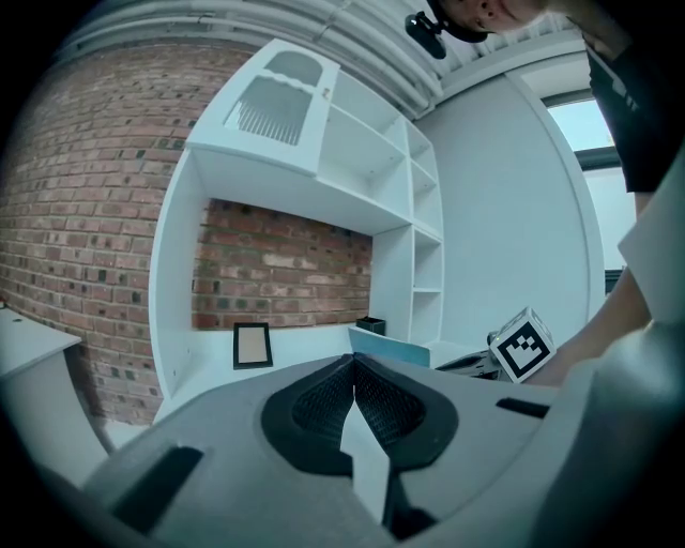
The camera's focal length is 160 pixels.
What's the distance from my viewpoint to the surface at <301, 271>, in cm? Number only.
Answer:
64.5
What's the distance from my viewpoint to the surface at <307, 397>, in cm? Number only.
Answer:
6.2
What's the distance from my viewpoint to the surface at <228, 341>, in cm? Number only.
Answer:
41.7
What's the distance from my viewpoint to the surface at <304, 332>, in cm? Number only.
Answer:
57.2
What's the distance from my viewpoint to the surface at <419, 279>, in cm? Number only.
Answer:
81.7
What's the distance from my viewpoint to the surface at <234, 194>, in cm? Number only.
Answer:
40.6
